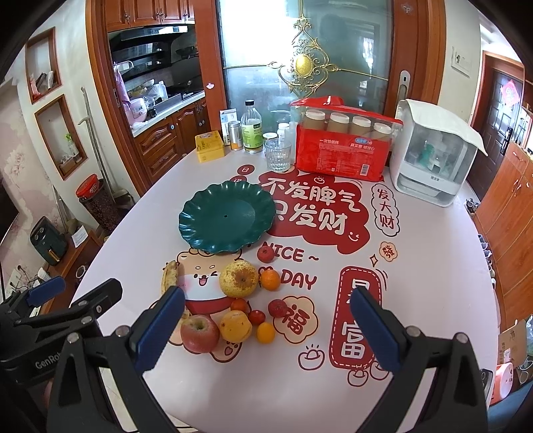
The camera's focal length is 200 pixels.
Of the orange near column 270, row 280 and the apple near column 200, row 334, the more compact one in real life is the orange.
from the camera's view, the red box near column 326, row 152 is, relative to the green plate near column 225, row 217, on the right.
With the red box near column 326, row 152 as the reference, the apple near column 200, row 334 lies to the left in the picture.
Camera depth of the red box near column 326, row 152 relative to the apple near column 200, row 334: farther.
The depth of the apple near column 200, row 334 relative to the green plate near column 225, row 217, from the camera's perspective: closer.
the orange near column 270, row 280 is the destination; in depth from the camera, the red box near column 326, row 152 goes closer
Sliding the red box near column 326, row 152 over to the apple near column 200, row 334 would move it in the image in this vertical direction: down.
Considering only the image's vertical axis, the way the apple near column 200, row 334 lies from the green plate near column 225, row 217 is down.
